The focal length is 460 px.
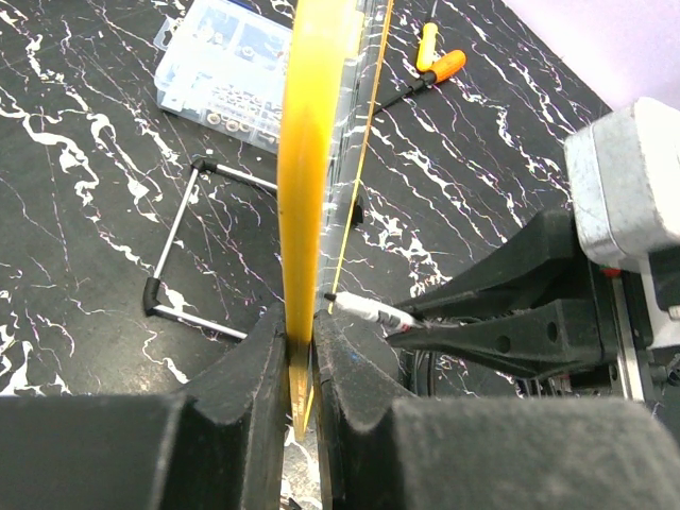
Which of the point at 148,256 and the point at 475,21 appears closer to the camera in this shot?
the point at 148,256

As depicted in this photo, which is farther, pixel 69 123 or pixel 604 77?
pixel 604 77

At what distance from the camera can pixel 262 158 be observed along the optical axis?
45.7cm

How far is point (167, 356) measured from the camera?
1.142ft

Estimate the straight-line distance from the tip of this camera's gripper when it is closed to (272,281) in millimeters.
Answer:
265

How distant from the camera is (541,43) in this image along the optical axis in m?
0.758

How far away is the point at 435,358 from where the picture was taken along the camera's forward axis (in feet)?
1.404

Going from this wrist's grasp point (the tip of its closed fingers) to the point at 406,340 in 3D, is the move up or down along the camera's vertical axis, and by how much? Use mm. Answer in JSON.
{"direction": "down", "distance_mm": 27}

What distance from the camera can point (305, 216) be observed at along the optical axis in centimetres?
6.9

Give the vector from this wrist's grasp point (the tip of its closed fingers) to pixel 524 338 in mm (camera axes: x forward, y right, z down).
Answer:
(44, 89, 15)

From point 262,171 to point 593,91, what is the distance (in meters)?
0.597

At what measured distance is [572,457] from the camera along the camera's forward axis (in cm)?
3.2

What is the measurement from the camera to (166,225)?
0.389 metres

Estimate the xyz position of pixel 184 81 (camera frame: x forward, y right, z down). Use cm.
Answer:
(42.0, -14.6, -16.3)

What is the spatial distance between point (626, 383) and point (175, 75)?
0.415m

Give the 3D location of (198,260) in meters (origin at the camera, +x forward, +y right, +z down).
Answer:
(0.389, -0.123, 0.005)

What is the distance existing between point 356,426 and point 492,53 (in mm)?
756

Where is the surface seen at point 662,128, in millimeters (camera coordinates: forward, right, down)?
(124, 83, -33)

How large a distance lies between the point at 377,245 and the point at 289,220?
0.403 metres

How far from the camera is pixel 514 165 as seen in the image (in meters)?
0.607

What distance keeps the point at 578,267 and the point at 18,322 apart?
1.162 ft

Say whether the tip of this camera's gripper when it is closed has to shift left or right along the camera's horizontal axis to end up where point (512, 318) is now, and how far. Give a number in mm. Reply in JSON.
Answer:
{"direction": "right", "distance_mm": 87}

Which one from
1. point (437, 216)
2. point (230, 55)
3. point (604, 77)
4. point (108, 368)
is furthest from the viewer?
point (604, 77)

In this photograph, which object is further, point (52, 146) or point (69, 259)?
point (52, 146)

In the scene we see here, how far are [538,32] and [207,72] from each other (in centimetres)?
59.3

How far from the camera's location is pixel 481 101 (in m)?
0.634

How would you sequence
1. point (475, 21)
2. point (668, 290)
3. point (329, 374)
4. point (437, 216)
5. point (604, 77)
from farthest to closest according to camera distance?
point (604, 77) → point (475, 21) → point (437, 216) → point (668, 290) → point (329, 374)
